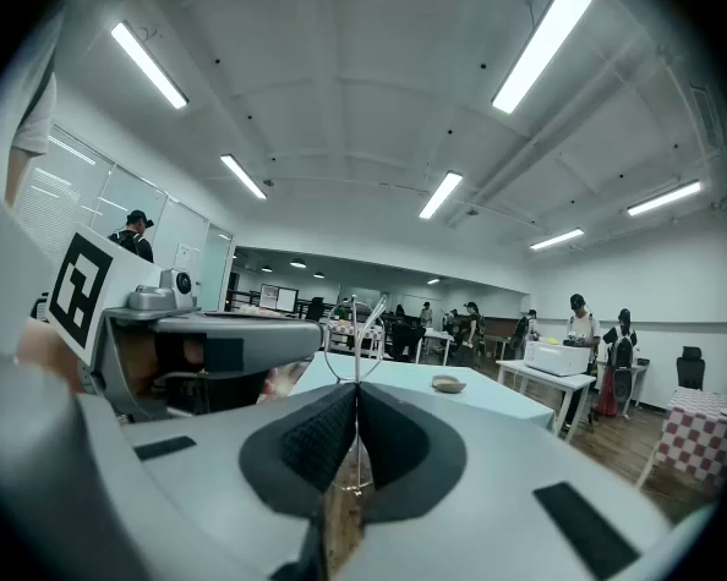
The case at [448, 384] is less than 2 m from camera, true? yes
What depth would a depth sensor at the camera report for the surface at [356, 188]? 3.71 m
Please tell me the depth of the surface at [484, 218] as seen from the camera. 3.61 m
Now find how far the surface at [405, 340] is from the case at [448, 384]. 2.04 m
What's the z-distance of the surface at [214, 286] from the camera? 3.57 m
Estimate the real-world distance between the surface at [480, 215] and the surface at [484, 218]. 0.13 m
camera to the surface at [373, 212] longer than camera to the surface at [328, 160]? yes
